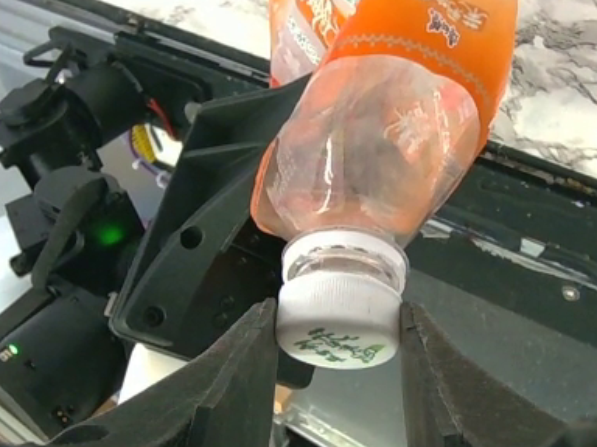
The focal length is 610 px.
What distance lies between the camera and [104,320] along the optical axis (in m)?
0.316

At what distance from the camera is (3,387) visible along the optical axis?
0.948 feet

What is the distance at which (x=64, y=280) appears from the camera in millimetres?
346

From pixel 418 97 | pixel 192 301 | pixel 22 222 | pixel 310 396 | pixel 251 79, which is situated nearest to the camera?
pixel 418 97

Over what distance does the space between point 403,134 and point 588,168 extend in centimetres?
24.3

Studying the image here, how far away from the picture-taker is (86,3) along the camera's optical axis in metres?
0.564

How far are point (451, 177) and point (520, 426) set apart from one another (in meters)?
0.101

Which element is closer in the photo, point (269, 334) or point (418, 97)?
point (269, 334)

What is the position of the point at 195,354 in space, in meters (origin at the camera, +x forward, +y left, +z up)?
(0.253, 0.041, -0.054)

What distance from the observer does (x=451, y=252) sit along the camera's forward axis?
0.462m

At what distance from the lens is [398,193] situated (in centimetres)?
15.6

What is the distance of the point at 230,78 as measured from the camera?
0.492 meters

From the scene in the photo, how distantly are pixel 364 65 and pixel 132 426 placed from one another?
0.104 meters

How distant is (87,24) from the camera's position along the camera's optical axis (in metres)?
0.578

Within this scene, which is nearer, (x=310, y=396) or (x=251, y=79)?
(x=251, y=79)

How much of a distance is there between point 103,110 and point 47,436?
0.319 metres

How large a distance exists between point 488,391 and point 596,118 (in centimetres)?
29.1

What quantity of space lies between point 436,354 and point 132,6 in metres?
0.495

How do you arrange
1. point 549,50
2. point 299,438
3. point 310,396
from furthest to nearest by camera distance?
point 299,438 → point 310,396 → point 549,50

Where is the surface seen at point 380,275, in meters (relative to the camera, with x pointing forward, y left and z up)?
(0.142, -0.019, -0.012)

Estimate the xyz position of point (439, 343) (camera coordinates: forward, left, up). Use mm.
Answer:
(108, -25, -22)

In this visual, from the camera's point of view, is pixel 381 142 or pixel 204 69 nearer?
pixel 381 142

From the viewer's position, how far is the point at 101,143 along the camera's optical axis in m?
0.554
